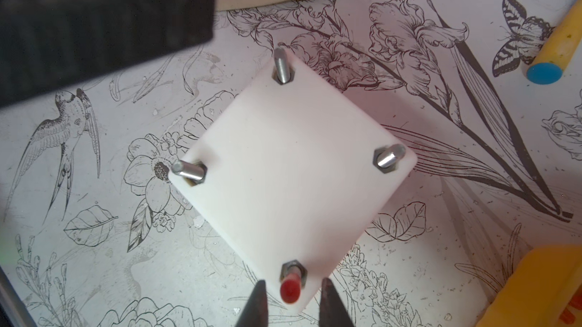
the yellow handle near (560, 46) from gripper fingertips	0.324 m
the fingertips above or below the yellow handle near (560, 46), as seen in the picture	below
